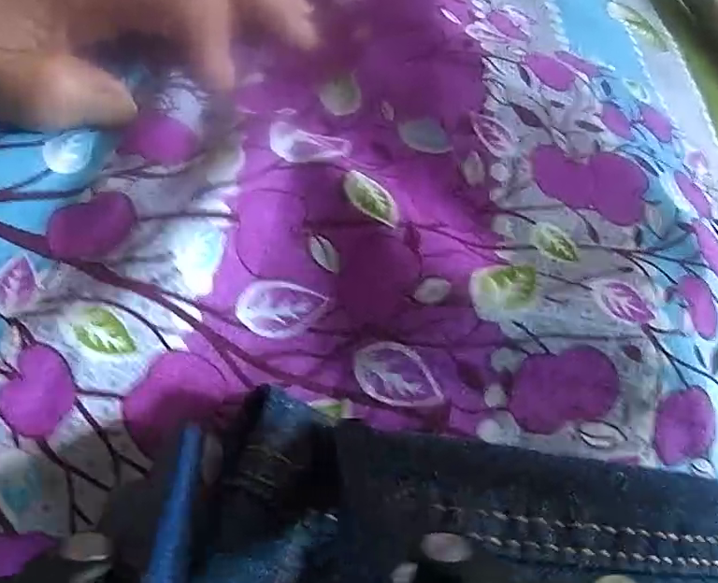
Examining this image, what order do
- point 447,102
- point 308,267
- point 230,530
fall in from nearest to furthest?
1. point 230,530
2. point 308,267
3. point 447,102

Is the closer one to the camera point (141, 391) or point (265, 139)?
point (141, 391)

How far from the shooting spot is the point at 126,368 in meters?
0.103

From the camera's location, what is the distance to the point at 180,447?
0.092 meters

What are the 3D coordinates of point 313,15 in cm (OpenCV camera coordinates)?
(-1.2, -9.0, 17.0)

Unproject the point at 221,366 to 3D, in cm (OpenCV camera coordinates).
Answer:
(-2.7, 1.5, 11.0)

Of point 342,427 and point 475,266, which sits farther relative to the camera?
point 475,266

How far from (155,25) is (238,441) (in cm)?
10.8

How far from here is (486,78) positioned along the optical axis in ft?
0.544

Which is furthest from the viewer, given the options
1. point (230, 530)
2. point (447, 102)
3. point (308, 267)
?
point (447, 102)

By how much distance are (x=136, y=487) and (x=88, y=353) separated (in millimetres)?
30

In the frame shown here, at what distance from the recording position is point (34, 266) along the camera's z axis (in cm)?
10.6

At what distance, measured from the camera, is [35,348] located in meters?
0.097

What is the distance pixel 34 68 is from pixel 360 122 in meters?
0.087

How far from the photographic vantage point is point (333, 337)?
11.9 cm

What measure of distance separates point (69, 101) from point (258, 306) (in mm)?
71

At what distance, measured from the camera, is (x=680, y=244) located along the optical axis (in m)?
0.144

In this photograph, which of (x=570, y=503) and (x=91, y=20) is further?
(x=91, y=20)

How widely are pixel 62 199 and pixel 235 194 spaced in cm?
4.0

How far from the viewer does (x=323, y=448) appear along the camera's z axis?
102 mm

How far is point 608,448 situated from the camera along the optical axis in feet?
0.375

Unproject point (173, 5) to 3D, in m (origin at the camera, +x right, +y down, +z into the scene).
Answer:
(-0.046, -0.076, 0.131)

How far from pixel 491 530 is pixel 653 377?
0.057 m
